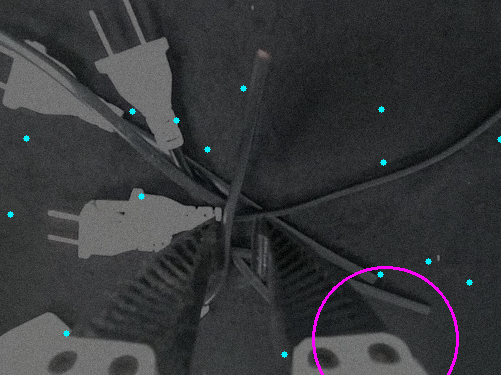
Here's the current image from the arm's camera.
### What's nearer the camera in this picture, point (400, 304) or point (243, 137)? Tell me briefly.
Point (243, 137) is the nearer one.

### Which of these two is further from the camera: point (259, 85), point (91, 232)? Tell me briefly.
The more distant is point (91, 232).

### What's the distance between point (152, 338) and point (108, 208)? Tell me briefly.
About 8.5 centimetres.

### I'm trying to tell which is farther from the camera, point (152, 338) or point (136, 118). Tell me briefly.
That would be point (136, 118).

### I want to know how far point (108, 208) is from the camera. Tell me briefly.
Estimated at 15.3 centimetres.

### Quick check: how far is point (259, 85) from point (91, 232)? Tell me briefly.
It's about 9.2 centimetres.

